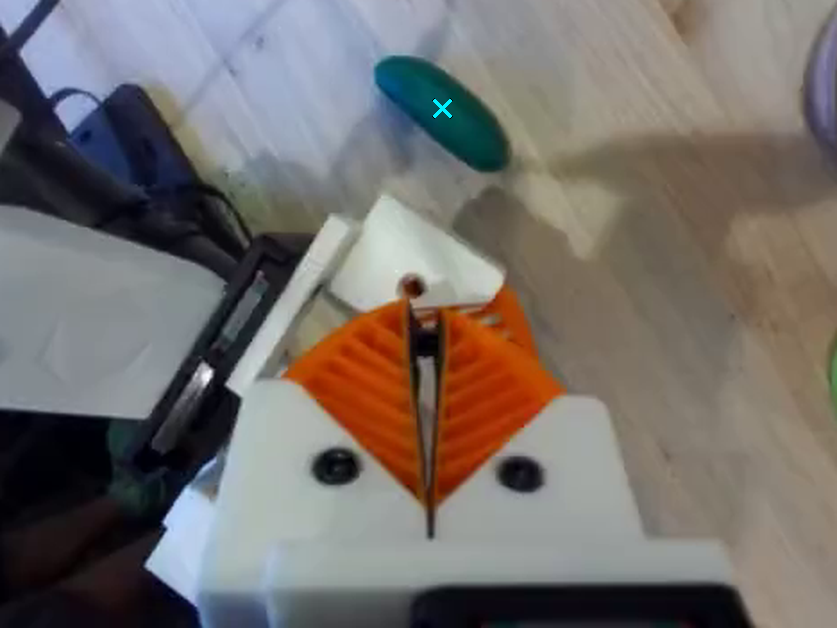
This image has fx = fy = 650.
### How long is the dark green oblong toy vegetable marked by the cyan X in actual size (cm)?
9.1 cm

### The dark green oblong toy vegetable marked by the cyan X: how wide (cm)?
3.1 cm

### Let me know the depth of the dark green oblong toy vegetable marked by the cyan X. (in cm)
35.6 cm

